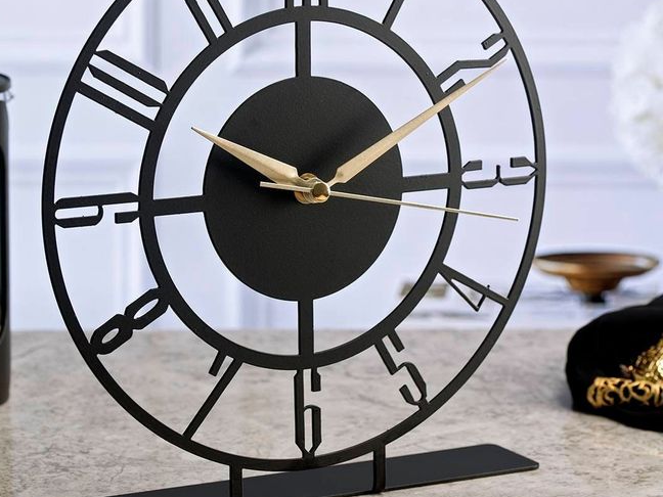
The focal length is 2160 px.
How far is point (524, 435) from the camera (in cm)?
88.1
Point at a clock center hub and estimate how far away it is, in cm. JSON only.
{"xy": [279, 216], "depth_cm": 79.2}
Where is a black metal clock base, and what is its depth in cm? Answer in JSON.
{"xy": [267, 491], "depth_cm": 81.3}
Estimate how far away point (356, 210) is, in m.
0.807
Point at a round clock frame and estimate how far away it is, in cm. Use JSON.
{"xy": [259, 205], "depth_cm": 78.8}
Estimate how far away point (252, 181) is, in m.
0.786
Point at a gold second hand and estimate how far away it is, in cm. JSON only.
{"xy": [391, 202], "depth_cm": 80.4}
